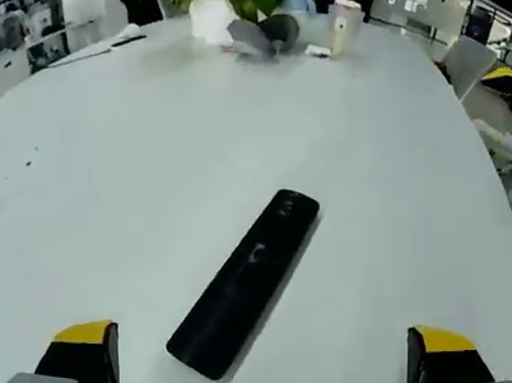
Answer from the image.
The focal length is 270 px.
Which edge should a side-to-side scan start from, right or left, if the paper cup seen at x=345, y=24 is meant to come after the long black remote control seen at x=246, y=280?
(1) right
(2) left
2
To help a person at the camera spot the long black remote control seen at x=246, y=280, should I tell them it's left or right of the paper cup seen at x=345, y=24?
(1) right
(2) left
2
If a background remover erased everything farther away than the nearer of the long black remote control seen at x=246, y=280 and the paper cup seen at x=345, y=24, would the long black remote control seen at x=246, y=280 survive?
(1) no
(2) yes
2
